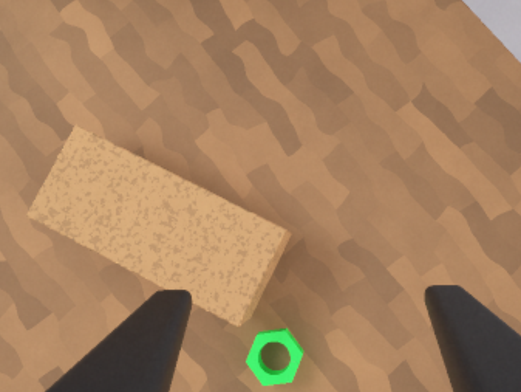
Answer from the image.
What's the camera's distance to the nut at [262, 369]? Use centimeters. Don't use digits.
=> Forty-one centimetres.
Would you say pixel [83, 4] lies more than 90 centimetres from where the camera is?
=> No.
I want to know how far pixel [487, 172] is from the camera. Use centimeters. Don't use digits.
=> Forty-two centimetres.
